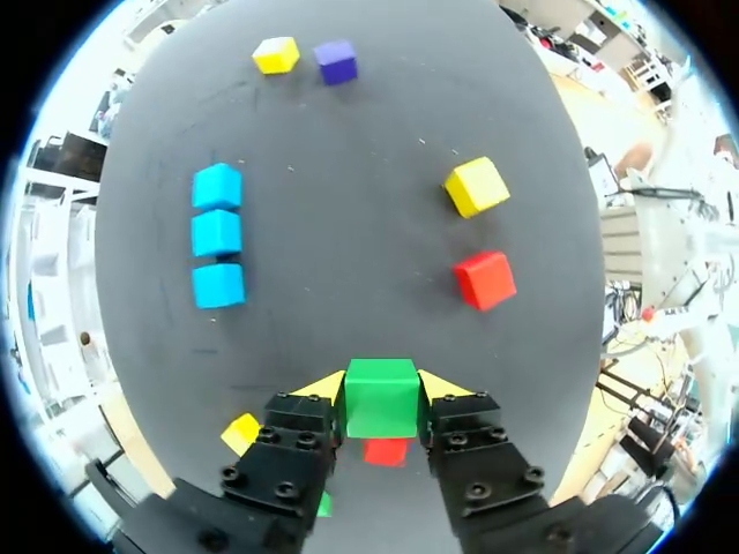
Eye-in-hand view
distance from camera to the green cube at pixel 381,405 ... 3.7 inches
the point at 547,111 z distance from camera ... 6.6 inches
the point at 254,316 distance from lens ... 7.0 inches
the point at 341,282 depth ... 6.9 inches
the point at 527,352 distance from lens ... 7.2 inches
